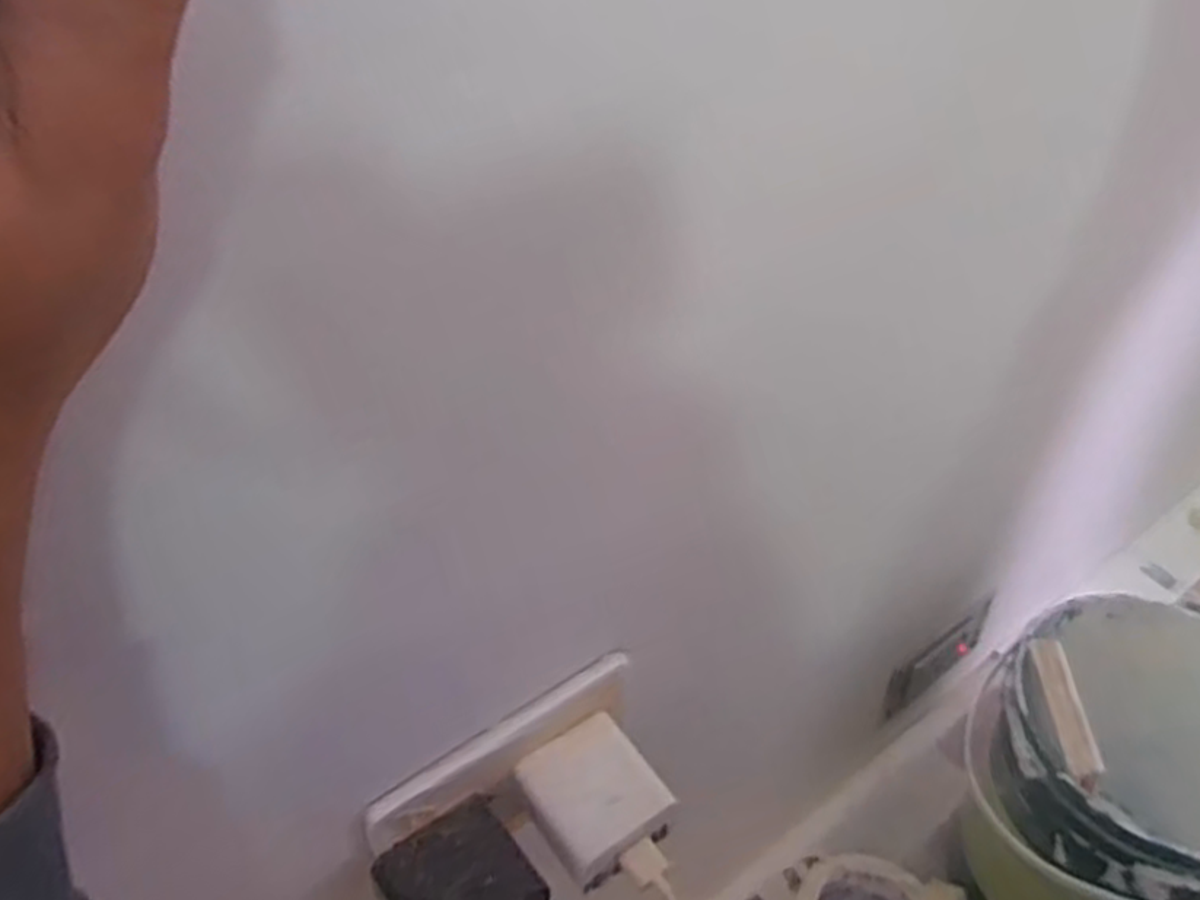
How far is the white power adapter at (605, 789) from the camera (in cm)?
41.9
